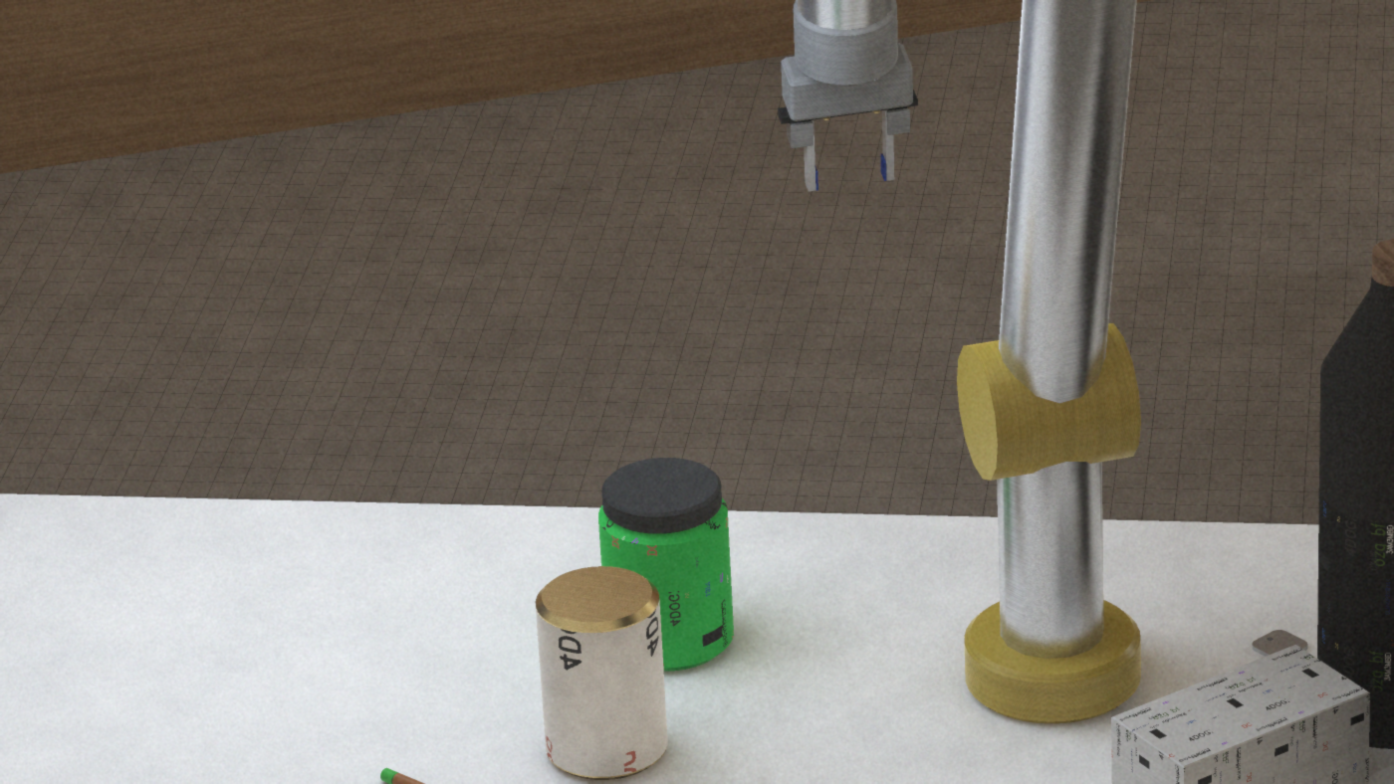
point [67, 317] vs point [1085, 331] depth delta (m) = 2.0
distance camera to the can at [601, 673] (m) = 3.1
estimated depth of the jar at [674, 550] (m) = 3.2
measured depth of point [944, 105] (m) = 5.4
distance camera to point [1066, 114] (m) = 2.9
